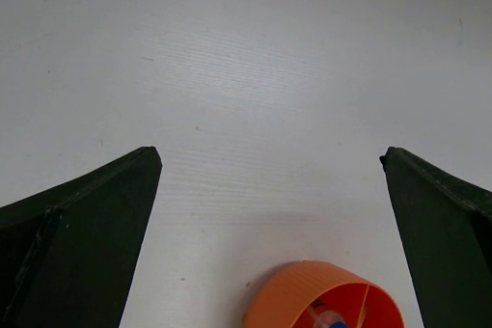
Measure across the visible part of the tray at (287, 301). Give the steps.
Real span ~ 13.7 cm
Edge pixels: (254, 300), (393, 300)
Span in the image = 393 - 254 = 139 px
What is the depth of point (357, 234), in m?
0.465
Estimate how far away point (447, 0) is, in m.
0.563
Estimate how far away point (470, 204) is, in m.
0.087
